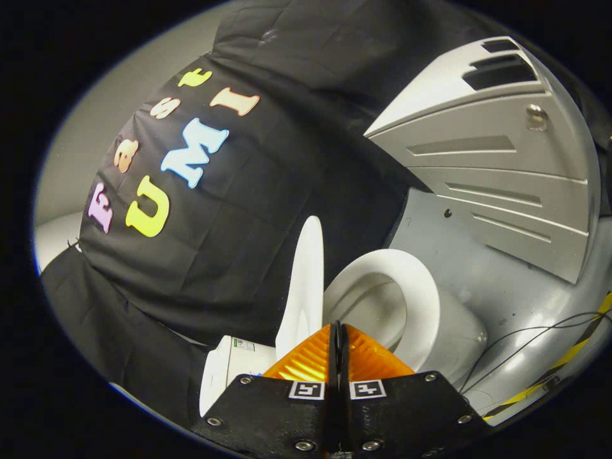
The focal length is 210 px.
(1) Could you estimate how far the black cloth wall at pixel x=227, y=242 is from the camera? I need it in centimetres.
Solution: About 102.3 centimetres.
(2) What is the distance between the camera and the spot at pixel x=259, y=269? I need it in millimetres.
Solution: It's 1064 millimetres away.
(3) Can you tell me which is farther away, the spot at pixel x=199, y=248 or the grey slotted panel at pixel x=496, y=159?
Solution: I think the spot at pixel x=199, y=248.
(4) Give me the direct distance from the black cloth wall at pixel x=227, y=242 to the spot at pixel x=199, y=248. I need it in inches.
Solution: It comes to 6.4 inches.
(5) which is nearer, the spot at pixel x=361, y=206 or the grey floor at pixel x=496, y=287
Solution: The grey floor at pixel x=496, y=287 is closest.
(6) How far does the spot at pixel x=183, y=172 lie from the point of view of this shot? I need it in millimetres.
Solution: 948 millimetres, roughly.
